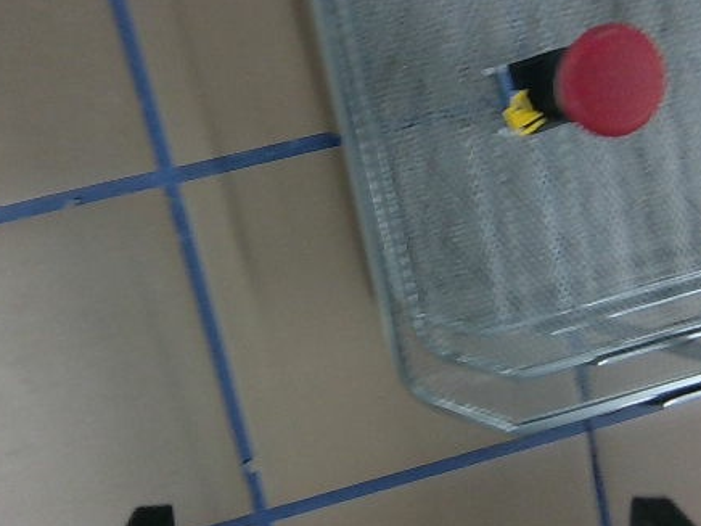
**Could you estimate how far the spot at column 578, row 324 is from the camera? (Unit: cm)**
~50.3 cm.

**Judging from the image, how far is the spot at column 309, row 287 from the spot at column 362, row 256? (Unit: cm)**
~4.0 cm.

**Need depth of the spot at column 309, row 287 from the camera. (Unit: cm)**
~48.6 cm.

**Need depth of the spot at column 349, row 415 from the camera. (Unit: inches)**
~20.0 in.

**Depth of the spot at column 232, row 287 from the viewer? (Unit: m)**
~0.478 m.

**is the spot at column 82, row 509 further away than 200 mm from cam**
Yes.

